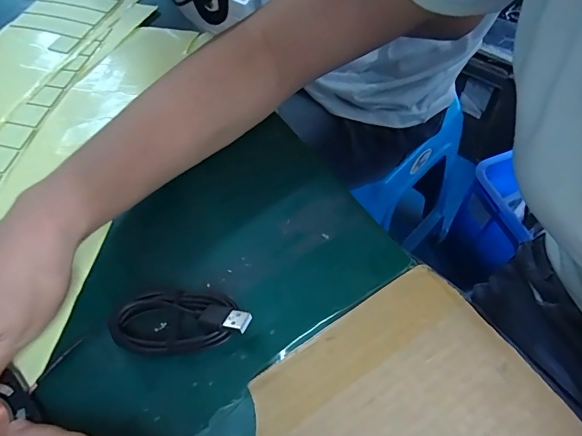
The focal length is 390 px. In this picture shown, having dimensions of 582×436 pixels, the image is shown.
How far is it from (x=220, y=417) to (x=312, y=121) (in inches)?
13.46

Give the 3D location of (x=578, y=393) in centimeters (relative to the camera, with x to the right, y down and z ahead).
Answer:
(24.2, 14.8, 33.0)

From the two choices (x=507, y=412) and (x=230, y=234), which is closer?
(x=507, y=412)

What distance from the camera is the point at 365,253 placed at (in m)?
0.259

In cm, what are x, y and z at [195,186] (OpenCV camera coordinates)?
(-7.1, -2.3, 29.0)

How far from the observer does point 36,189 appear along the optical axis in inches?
9.09

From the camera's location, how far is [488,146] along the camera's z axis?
3.607 ft

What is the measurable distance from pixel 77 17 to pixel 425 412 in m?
0.479

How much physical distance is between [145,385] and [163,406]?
17mm

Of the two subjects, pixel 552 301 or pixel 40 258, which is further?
pixel 552 301

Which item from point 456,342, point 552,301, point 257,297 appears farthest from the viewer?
point 552,301

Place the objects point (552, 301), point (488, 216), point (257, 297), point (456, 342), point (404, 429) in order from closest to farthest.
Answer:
1. point (404, 429)
2. point (456, 342)
3. point (257, 297)
4. point (552, 301)
5. point (488, 216)

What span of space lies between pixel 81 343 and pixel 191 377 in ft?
0.239

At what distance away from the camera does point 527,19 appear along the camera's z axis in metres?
0.192

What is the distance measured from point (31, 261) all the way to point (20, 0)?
412mm

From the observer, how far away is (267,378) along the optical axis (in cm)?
22.4

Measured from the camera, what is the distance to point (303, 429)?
210 mm

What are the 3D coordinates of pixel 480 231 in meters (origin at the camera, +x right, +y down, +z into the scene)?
(0.392, 0.027, 0.808)

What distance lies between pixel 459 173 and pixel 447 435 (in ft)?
2.545

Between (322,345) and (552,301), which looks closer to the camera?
(322,345)

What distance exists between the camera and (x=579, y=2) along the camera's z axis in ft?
0.558

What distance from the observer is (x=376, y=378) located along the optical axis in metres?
0.220

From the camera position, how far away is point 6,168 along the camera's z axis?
12.20 inches
